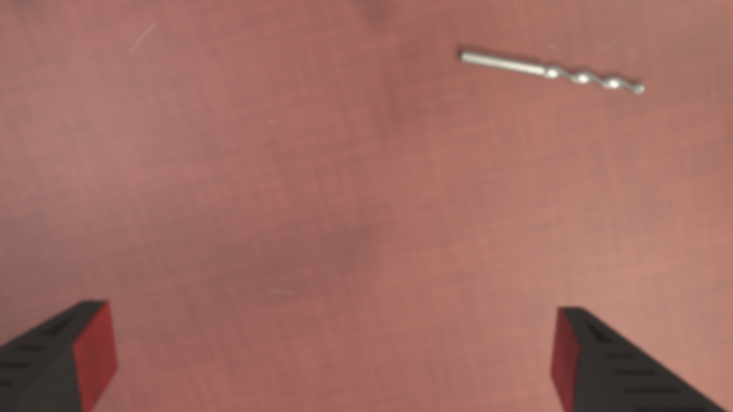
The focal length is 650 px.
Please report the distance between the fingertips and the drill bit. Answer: 11.7 cm
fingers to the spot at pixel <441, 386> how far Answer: 13.1 cm
